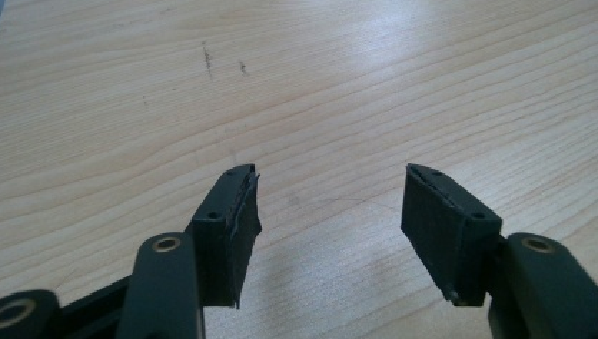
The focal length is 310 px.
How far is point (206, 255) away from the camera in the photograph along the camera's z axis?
0.07 metres

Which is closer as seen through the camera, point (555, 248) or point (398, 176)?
point (555, 248)

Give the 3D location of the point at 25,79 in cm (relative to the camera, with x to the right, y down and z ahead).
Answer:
(-18.7, -6.2, 20.8)

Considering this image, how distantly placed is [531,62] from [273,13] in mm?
170

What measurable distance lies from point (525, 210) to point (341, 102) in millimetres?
102

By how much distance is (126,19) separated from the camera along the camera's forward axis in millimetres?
239

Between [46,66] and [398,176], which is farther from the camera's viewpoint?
[46,66]

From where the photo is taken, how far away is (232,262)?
72 millimetres

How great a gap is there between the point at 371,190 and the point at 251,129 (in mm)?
72

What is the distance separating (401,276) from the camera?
123 mm

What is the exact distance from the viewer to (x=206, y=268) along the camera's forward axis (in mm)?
71

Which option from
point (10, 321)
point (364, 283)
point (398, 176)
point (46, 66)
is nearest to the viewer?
point (10, 321)

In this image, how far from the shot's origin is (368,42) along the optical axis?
202 mm

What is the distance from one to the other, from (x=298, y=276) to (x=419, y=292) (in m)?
0.05

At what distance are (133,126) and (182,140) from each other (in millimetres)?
34

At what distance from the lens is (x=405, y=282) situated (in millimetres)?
122

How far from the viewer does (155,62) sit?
0.680ft

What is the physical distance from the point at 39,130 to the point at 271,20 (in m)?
0.16

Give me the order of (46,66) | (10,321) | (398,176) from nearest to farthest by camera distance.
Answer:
1. (10,321)
2. (398,176)
3. (46,66)

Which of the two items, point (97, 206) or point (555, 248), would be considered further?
point (97, 206)

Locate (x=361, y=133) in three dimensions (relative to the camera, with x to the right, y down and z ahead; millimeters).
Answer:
(33, -19, 163)

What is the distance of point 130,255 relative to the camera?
13.5cm

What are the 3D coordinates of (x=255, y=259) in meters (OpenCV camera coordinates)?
(-0.019, 0.038, 0.131)
